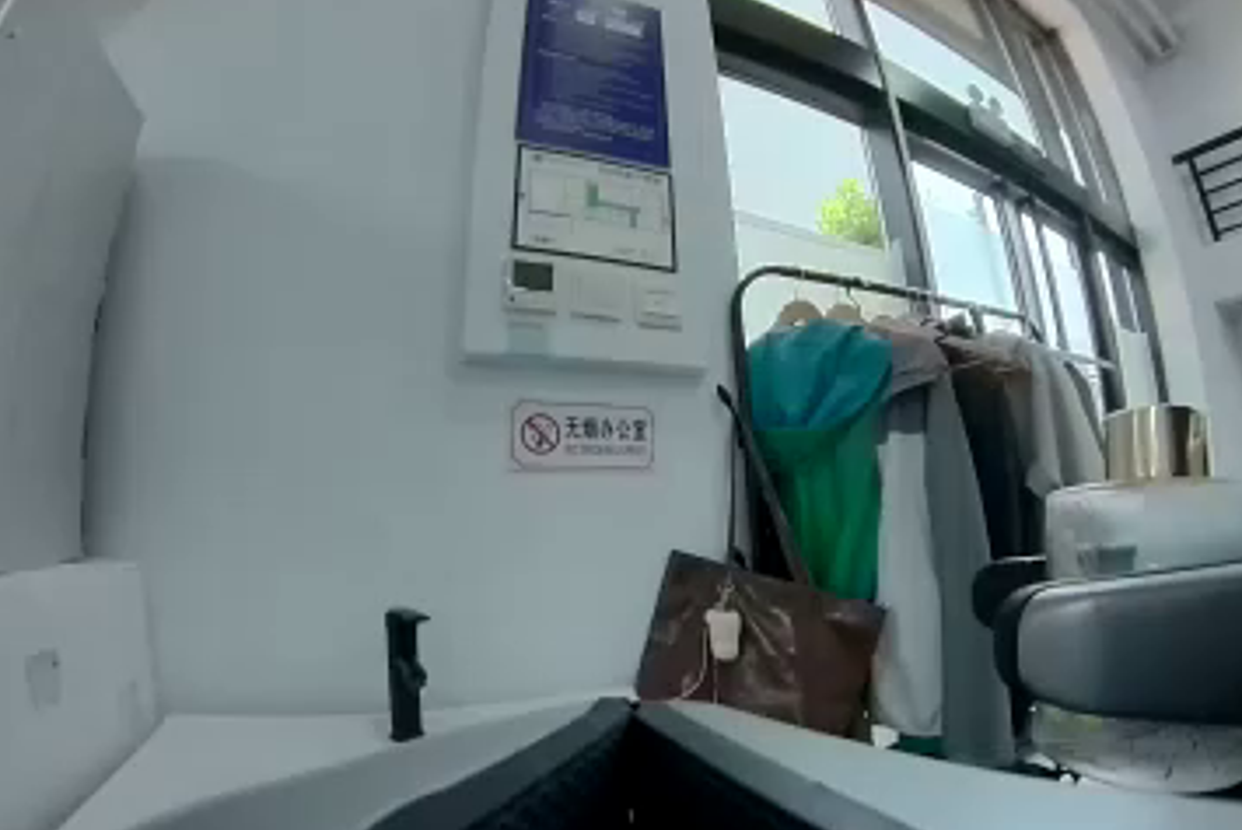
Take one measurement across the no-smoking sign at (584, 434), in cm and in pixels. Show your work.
Actual span ≈ 23.4 cm
Edge pixels: (512, 434), (652, 434)
Apparent span = 652 - 512 = 140 px
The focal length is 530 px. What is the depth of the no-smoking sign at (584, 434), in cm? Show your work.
Distance = focal length × actual span / apparent span = 530 × 23.4 / 140 = 88.6 cm
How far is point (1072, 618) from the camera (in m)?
0.082
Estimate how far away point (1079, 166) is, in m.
2.404
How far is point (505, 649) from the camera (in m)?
0.770
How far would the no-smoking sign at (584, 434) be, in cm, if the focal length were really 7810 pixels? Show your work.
Distance = focal length × actual span / apparent span = 7810 × 23.4 / 140 = 1305.4 cm
